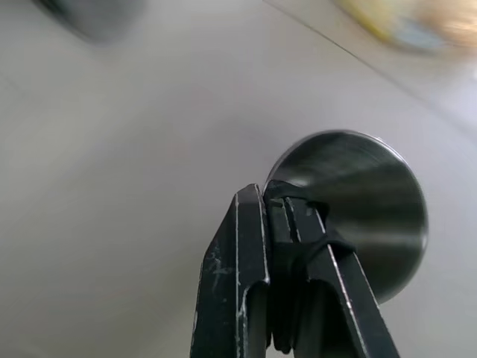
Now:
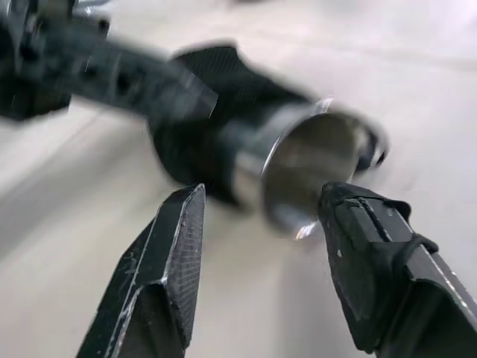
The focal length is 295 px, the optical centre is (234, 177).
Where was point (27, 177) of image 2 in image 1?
out of view
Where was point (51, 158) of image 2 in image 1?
out of view
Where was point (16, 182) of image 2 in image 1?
out of view
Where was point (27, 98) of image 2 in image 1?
out of view
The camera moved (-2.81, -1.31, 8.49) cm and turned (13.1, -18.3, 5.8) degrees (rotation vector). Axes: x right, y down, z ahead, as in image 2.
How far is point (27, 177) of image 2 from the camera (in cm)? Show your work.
Same point in image 1: out of view, so can't triangulate
Depth by eye ≈ 22.7 cm
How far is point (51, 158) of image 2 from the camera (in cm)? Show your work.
Same point in image 1: out of view, so can't triangulate
Depth by eye ≈ 23.7 cm
